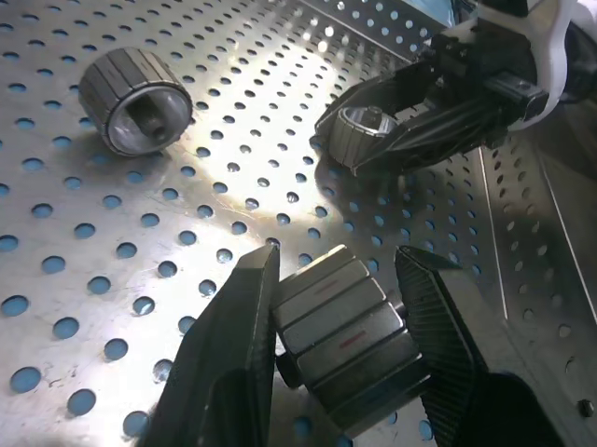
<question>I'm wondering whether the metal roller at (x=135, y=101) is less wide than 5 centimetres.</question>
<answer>Yes.</answer>
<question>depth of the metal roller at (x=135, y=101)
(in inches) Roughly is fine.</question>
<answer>5 inches.</answer>
